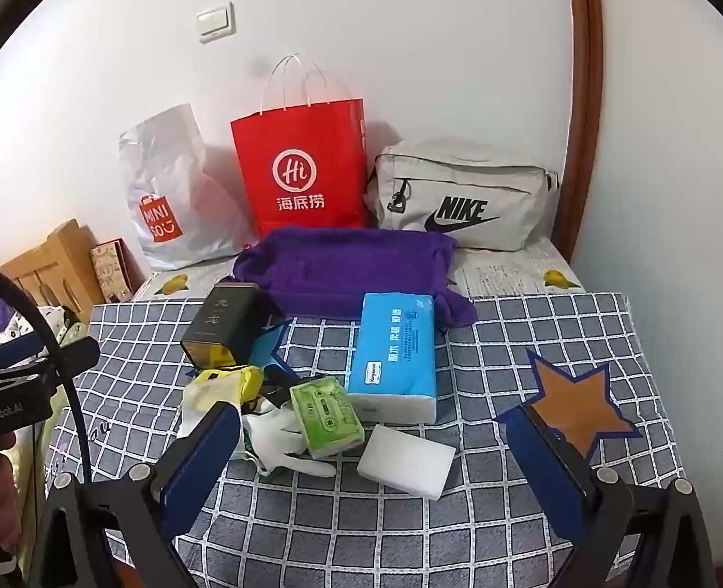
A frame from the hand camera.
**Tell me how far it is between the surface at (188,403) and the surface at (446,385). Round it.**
~31 cm

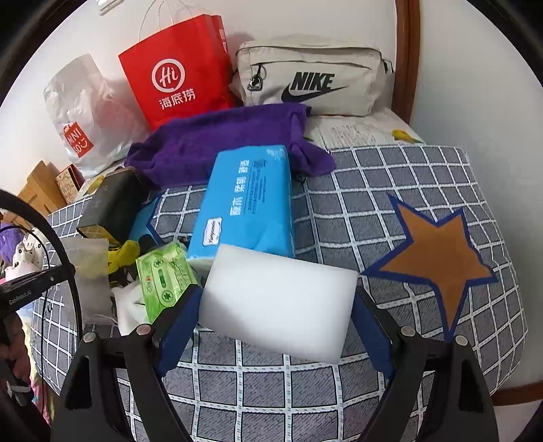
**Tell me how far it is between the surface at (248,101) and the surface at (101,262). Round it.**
~41 cm

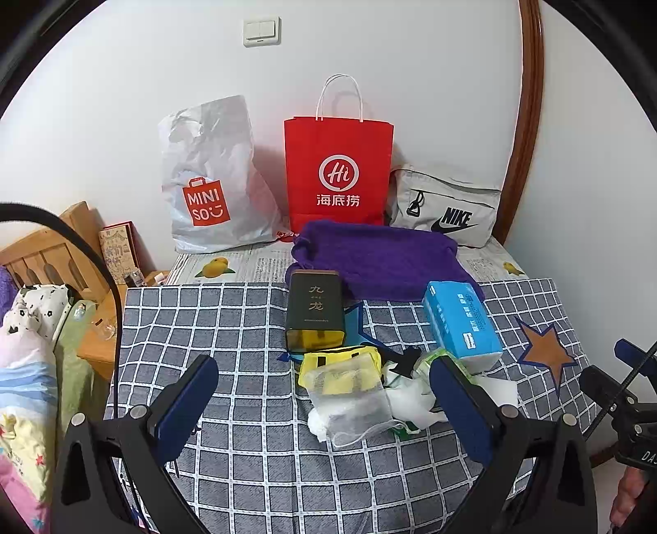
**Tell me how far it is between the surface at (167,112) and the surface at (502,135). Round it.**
~100 cm

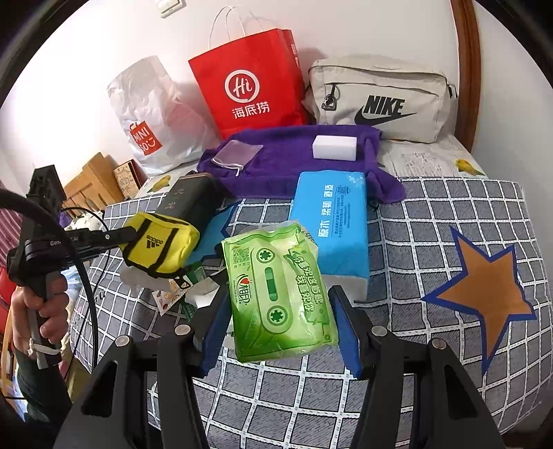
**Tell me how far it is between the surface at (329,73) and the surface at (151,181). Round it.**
~56 cm

